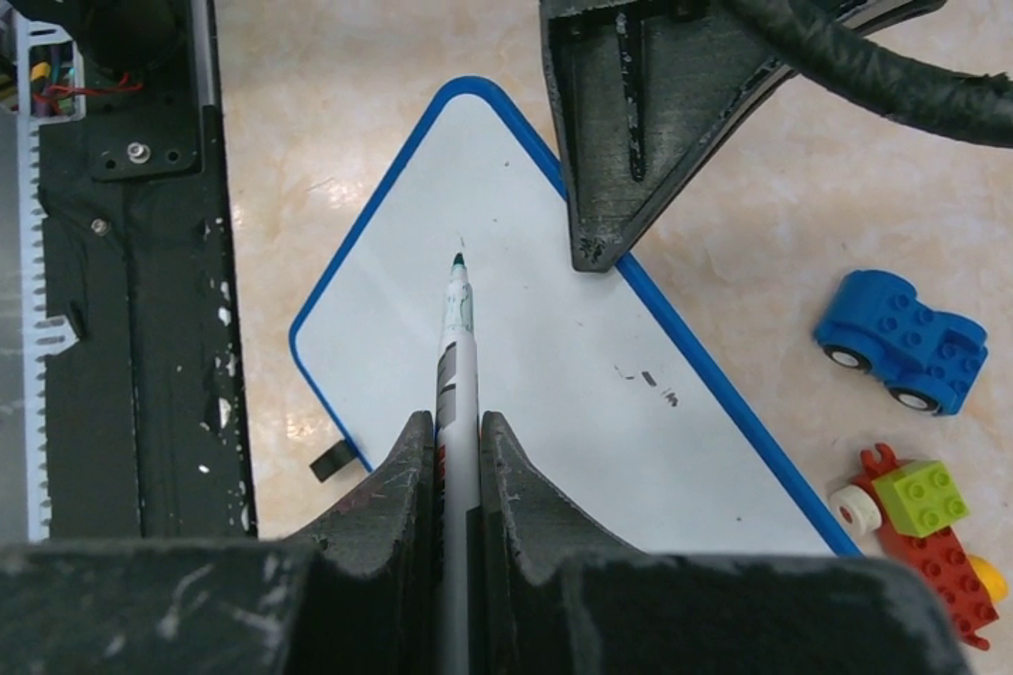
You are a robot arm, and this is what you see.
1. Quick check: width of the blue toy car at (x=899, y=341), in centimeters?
4.9cm
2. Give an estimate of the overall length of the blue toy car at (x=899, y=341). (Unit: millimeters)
Approximately 97mm.
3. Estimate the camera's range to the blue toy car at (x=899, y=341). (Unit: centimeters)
It's about 35.3cm away.
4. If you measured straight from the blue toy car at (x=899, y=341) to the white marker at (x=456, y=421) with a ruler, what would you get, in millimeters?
My estimate is 338mm.
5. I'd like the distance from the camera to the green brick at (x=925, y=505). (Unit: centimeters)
It's about 32.8cm away.
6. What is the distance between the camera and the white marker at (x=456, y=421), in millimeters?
I'd estimate 127mm.
